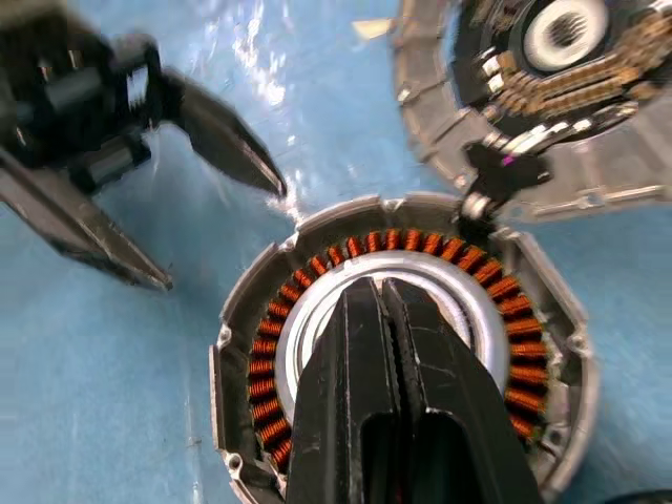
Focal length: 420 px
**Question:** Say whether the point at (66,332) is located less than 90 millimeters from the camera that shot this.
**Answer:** no

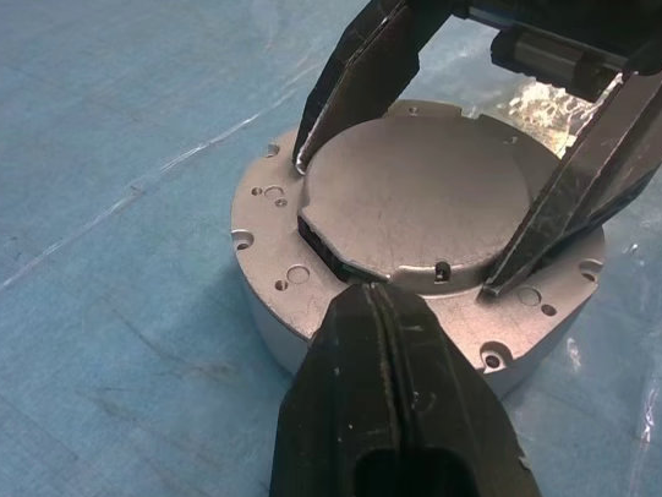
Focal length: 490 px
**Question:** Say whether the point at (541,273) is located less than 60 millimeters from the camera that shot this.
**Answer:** no

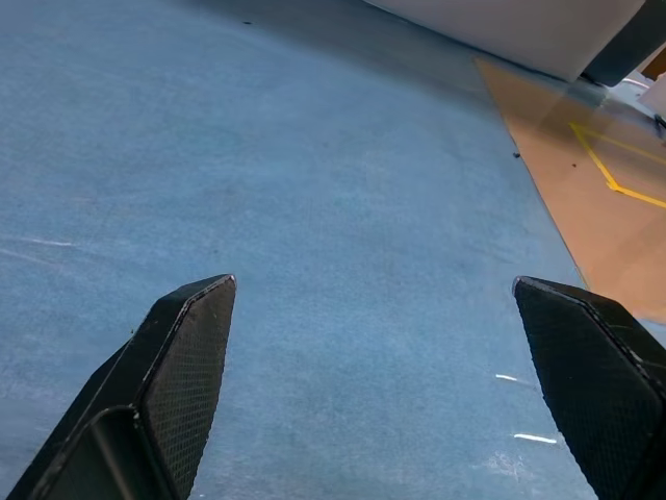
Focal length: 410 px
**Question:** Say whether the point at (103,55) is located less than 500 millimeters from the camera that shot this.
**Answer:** yes

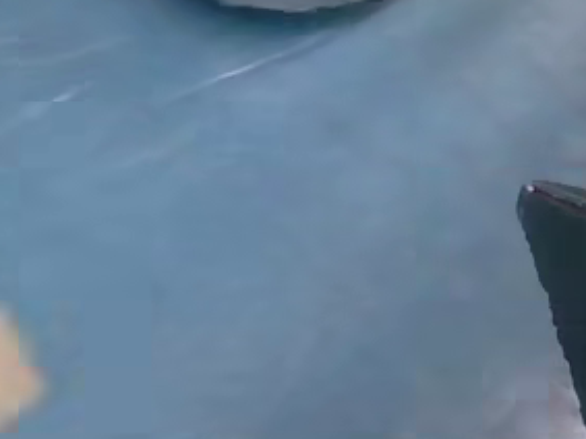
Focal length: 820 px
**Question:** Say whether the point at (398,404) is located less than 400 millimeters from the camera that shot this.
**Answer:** yes

